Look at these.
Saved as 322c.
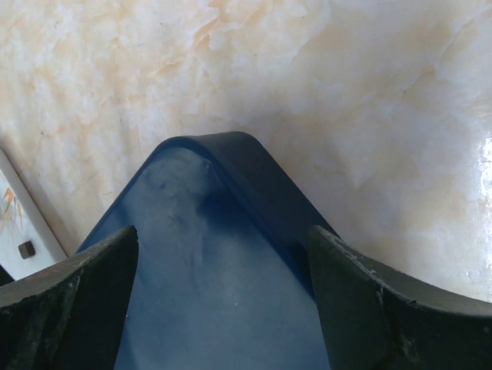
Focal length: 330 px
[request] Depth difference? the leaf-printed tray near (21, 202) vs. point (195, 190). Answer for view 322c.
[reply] 166 mm.
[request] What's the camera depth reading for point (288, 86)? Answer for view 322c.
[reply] 193 mm.
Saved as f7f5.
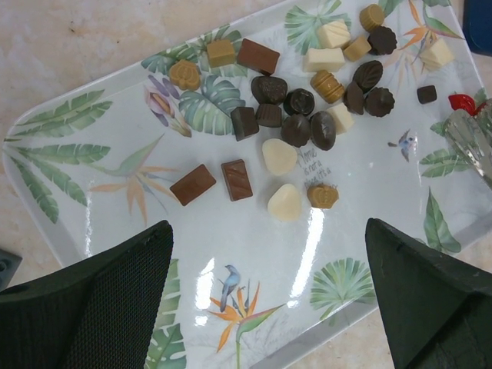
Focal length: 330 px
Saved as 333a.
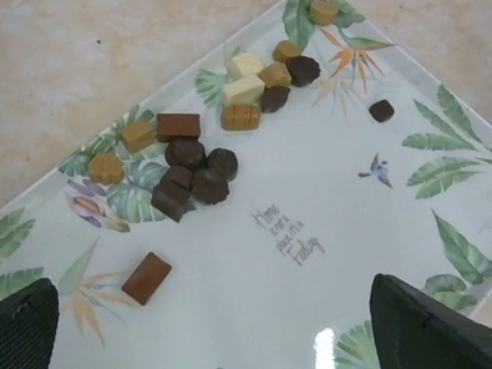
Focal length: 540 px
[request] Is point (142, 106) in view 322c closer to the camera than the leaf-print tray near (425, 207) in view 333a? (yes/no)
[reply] Yes.
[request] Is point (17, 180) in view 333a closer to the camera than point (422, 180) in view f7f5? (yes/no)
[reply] No.
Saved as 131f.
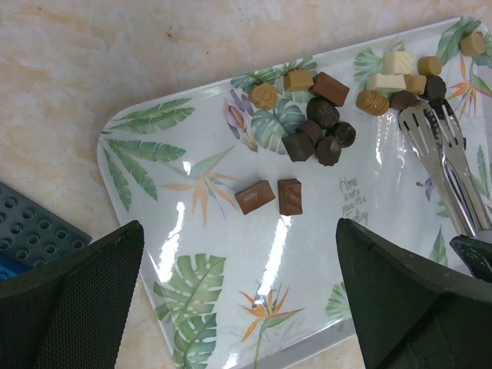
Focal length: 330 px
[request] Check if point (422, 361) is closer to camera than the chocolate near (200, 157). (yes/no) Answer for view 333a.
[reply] Yes.
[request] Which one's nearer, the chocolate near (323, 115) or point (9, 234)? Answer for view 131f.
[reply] Point (9, 234).
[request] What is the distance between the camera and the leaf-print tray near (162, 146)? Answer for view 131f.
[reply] 307 mm.
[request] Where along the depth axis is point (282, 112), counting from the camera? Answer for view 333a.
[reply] 483 mm.
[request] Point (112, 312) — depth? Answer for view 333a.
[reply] 385 mm.
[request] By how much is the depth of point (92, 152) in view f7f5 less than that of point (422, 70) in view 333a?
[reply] 220 mm.
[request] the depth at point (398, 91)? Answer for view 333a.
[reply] 518 mm.
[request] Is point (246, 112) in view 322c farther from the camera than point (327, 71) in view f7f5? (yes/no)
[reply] No.
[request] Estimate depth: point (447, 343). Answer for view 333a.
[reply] 99 mm.
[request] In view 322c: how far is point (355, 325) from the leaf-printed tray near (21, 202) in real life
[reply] 349 mm.
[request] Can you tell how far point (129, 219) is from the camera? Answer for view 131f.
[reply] 305 mm.
